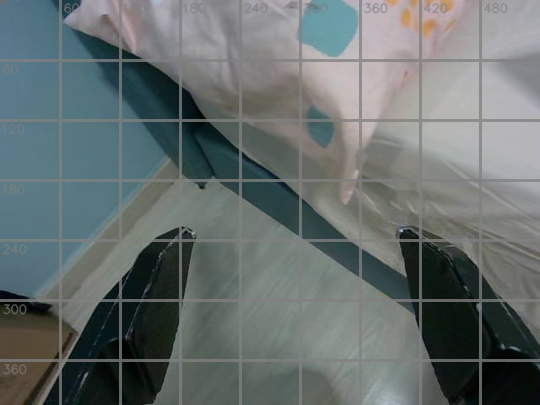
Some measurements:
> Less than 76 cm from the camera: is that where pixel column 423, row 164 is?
Yes.
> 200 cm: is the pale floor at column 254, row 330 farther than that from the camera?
No.
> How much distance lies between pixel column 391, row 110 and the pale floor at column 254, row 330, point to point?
50.4 cm.
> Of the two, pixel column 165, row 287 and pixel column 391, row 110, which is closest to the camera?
Pixel column 165, row 287.
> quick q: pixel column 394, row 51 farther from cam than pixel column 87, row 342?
Yes.
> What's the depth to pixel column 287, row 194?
57.9 cm.
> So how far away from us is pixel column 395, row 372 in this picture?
61.2 cm.
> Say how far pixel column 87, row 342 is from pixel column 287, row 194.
51.9 cm.
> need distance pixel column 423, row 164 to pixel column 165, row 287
30.3 cm.
